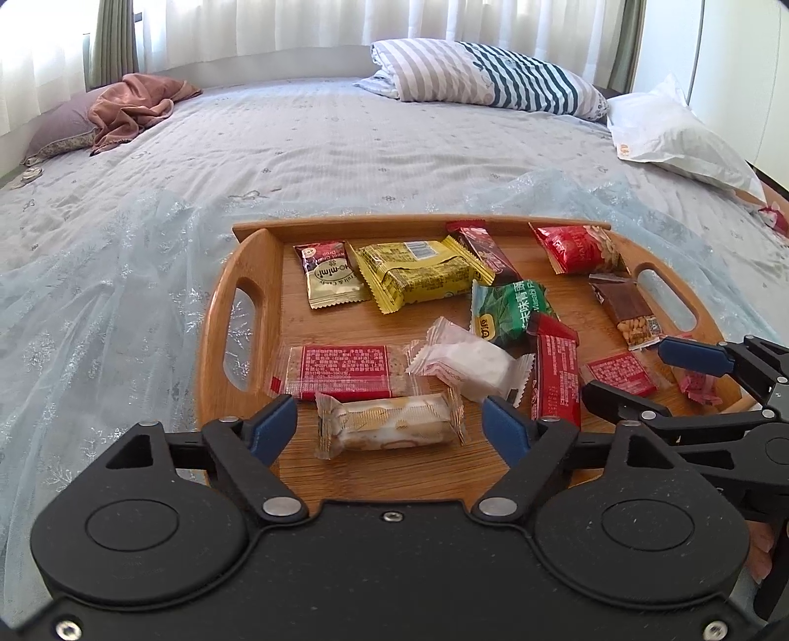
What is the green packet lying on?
A wooden tray
Let me know the depth of the thing at (389, 428). Roughly is fine. Reply in plain English.
Depth: 0.16 m.
Give an estimate of the overall length of the white packet at (468, 364). Roughly is fine. Reply in plain English.
Maybe 0.05 m.
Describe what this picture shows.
A black gripper with blue-tipped fingers is in front of a wooden tray of wrapped snacks on a bed, with pillows and white curtains behind.
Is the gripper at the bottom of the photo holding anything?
No, it's holding nothing
Is it the small red packet at (621, 372) or the striped pillow at (493, 73) that's closer to the camera? Reply in plain English.
The small red packet sits closer.
